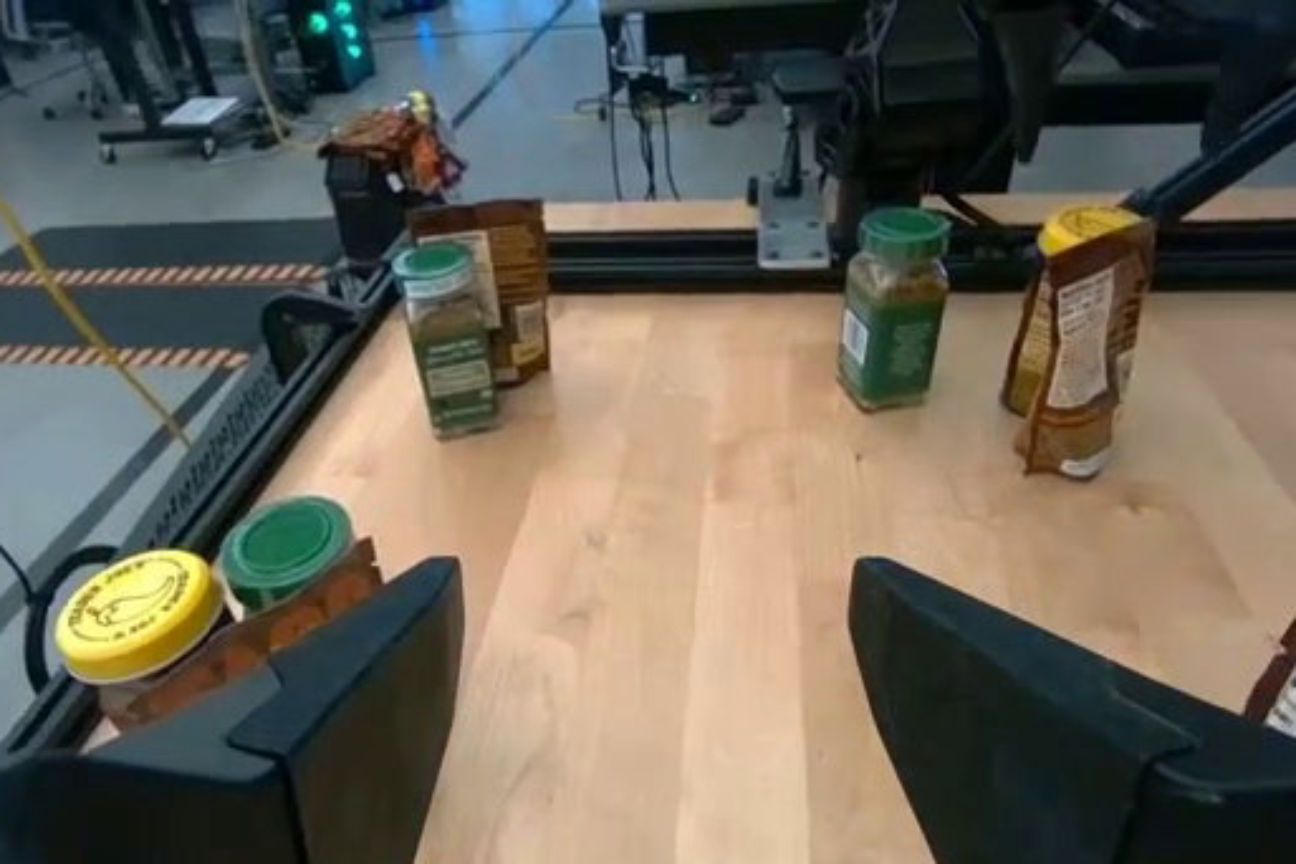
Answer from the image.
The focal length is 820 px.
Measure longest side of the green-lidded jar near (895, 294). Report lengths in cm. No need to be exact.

~11 centimeters

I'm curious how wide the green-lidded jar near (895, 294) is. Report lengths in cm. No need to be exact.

~5 centimeters

